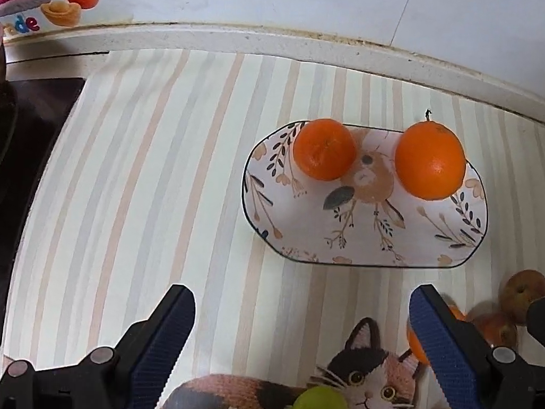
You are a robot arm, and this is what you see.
- If a tool sweeps the mandarin at pixel (325, 150) rightward in the camera image, does the mandarin at pixel (325, 150) get closer to the larger orange at pixel (430, 160)?
- Yes
- With pixel x growing to the right, is the x of the larger orange at pixel (430, 160) minus the x of the mandarin at pixel (325, 150) positive or negative?
- Positive
